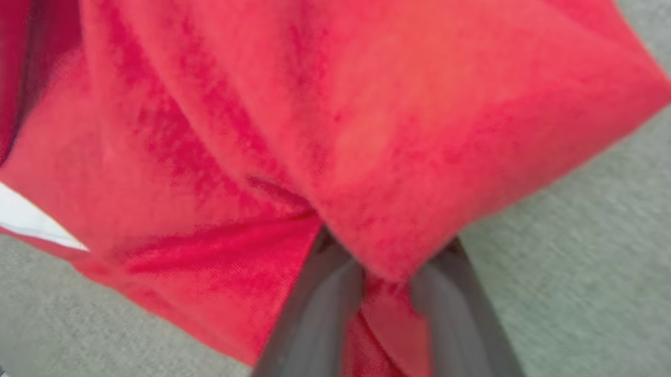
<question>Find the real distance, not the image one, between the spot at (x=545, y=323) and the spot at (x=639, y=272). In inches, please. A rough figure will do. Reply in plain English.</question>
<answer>Just about 1 in.</answer>
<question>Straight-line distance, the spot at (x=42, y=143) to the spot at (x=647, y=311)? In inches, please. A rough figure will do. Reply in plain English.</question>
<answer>The distance is about 7 in.</answer>
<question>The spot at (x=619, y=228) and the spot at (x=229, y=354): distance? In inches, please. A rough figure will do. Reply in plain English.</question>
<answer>~5 in</answer>
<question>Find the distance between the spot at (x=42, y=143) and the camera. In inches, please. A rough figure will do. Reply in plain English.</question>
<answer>Around 5 in.</answer>
